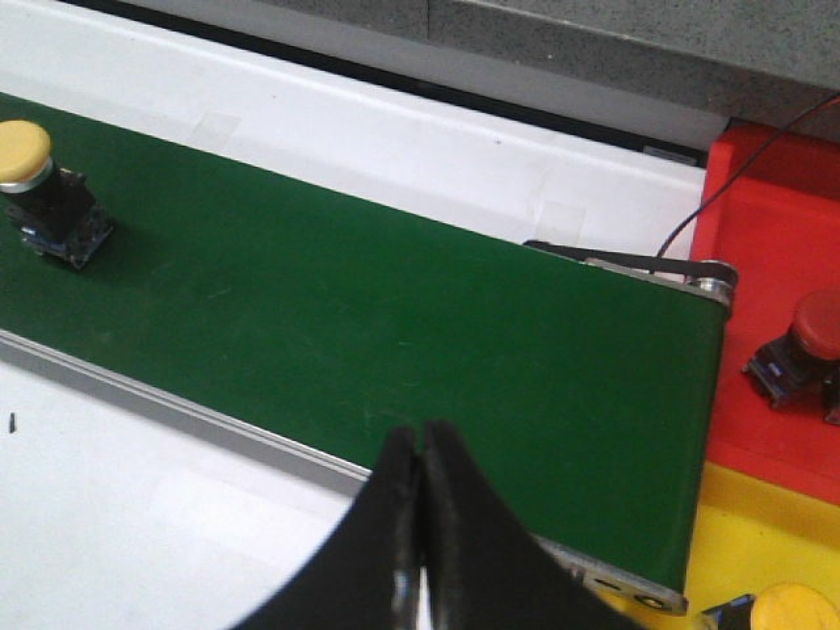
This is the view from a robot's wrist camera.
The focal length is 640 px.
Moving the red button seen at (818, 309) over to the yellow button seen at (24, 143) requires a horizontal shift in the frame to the left.
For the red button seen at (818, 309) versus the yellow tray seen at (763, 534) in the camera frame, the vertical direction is up.
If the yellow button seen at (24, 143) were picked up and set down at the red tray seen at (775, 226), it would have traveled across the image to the right.
